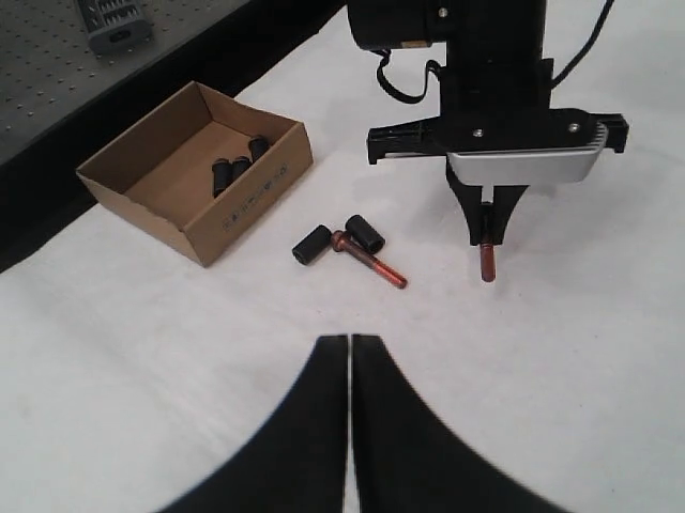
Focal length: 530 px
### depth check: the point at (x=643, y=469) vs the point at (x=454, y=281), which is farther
the point at (x=454, y=281)

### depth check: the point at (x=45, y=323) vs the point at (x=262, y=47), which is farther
the point at (x=262, y=47)

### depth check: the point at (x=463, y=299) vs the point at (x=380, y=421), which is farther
the point at (x=463, y=299)

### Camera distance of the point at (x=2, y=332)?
44.6cm

